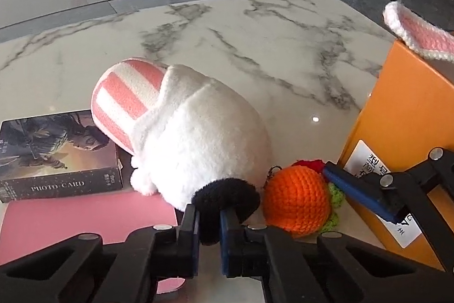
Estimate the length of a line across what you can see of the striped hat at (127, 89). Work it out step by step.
True span ≈ 4.8 cm
Endpoints: (108, 135), (141, 58)
Span in pixels = √((141 − 108)² + (135 − 58)²) = 84 px
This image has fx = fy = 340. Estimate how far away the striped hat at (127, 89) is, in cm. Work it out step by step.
Depth = focal length × true span ÷ span in pixels = 340 × 4.8 ÷ 84 = 19.4 cm
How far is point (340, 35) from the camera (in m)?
0.407
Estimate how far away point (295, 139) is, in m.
0.265
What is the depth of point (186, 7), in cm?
41.7
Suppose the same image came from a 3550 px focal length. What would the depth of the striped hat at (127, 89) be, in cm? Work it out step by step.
Depth = focal length × true span ÷ span in pixels = 3550 × 4.8 ÷ 84 = 202.9 cm
